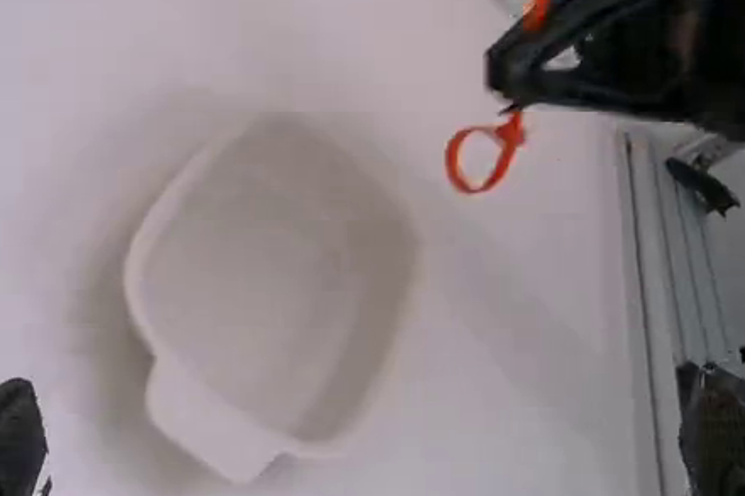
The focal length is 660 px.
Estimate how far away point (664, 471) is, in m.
0.485
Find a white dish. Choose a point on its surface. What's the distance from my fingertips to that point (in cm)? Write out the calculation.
Where the fingertips would meet: at (365, 411), depth ≈ 9.5 cm
White dish: at (270, 266), depth ≈ 37.5 cm
Ahead = object depth - fingertip depth = 37.5 - 9.5 = 28.0 cm
Right of the fingertips ≈ -5.2 cm
Down from the fingertips ≈ 1.9 cm
Total distance = √(ahead² + right² + down²) = √(28.0² + (-5.2)² + 1.9²) = 28.5 cm
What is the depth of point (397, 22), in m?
0.653
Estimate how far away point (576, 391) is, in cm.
49.7
